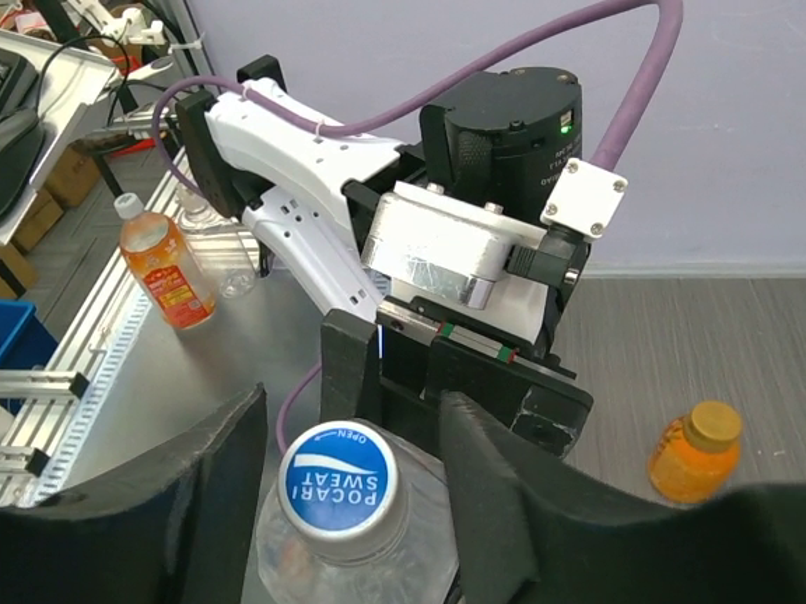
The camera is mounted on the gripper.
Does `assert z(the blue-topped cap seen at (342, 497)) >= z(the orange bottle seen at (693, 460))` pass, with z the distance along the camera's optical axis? no
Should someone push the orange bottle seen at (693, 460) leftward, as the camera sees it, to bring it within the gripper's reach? yes
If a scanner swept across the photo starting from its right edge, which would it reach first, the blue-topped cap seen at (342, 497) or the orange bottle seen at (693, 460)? the orange bottle
